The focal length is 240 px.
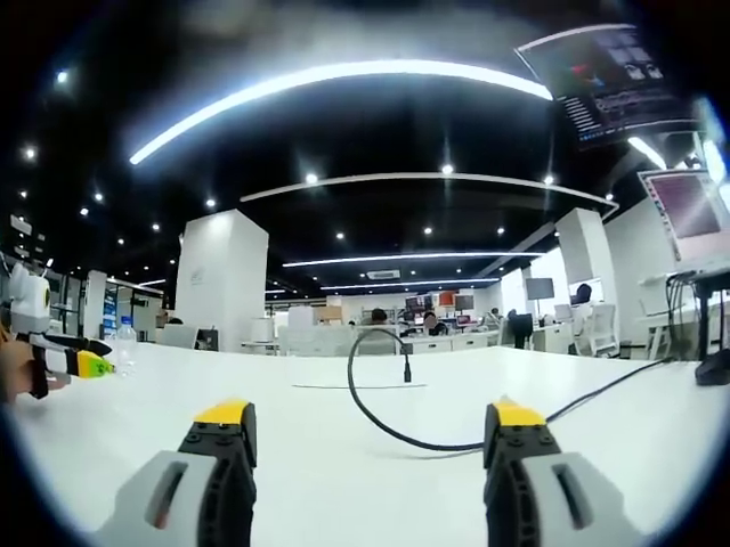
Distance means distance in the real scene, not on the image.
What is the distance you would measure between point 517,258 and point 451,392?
241.43 inches

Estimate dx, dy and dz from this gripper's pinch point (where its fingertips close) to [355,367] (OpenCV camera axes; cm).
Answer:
(-5.5, 20.8, 63.6)

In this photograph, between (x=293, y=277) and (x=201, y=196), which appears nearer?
(x=201, y=196)

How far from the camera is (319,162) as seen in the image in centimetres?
271.2

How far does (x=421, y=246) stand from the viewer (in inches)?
205.91

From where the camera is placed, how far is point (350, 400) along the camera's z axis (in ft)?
1.305

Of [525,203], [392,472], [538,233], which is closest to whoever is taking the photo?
[392,472]

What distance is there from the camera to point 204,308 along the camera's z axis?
2.547 metres

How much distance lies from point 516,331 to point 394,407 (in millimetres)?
2216

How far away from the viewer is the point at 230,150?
2224mm

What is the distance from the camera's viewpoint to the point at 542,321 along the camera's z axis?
2371 mm

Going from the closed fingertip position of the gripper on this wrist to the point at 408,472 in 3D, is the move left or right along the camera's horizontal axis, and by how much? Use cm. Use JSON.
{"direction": "right", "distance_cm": 2.4}

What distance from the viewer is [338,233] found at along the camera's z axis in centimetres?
455.8

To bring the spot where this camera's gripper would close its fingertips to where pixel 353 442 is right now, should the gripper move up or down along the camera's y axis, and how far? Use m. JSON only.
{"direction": "down", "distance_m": 0.119}

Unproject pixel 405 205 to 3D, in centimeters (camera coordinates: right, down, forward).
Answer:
(59.8, -133.0, 373.4)

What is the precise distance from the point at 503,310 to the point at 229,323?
224.60 inches

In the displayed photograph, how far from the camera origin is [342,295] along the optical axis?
5.643 metres

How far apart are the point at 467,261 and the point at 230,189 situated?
4977 mm

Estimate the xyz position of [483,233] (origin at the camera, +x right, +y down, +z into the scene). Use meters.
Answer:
(2.397, -1.145, 4.576)

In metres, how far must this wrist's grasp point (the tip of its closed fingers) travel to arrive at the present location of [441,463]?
0.125

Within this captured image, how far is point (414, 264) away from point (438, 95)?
3933 millimetres

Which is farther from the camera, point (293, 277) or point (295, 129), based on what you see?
point (293, 277)

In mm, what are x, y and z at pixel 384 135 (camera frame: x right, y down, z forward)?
(183, -1709, 2312)

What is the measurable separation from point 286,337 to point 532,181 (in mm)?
3438

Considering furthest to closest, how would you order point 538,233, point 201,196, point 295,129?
point 538,233 → point 201,196 → point 295,129

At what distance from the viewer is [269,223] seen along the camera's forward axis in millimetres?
4067
